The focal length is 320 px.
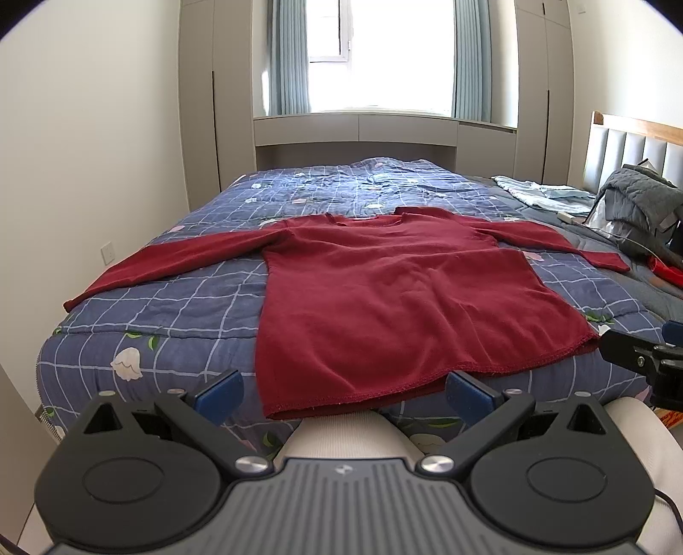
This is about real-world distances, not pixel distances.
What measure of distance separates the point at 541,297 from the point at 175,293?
510 millimetres

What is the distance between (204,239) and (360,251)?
289 millimetres

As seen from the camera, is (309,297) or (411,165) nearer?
(309,297)

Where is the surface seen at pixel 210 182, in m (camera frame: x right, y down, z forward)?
(-0.953, -0.798, 2.000)

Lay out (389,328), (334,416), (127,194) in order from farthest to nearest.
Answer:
(127,194) > (389,328) > (334,416)

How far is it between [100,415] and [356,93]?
2684 millimetres

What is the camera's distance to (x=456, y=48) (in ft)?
6.110

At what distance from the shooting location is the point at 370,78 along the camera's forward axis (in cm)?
212.3

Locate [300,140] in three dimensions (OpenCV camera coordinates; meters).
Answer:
(-0.297, -1.022, 1.911)

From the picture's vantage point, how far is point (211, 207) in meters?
0.866

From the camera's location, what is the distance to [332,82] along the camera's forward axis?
2.138 metres

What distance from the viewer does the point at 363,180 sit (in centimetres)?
121.0

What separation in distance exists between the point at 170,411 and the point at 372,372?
0.223 metres

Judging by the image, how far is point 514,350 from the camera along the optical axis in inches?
11.36

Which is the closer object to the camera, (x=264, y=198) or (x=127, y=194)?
(x=264, y=198)

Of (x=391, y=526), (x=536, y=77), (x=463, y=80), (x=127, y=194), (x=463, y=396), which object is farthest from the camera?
(x=463, y=80)

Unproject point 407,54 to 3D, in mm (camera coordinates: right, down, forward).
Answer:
(514, -1965, 2006)

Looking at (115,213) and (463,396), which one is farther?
(115,213)

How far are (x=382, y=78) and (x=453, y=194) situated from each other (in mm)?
1839

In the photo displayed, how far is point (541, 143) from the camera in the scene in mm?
1828

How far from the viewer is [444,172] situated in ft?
4.335

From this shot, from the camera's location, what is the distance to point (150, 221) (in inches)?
62.45

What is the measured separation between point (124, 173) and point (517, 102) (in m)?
2.549
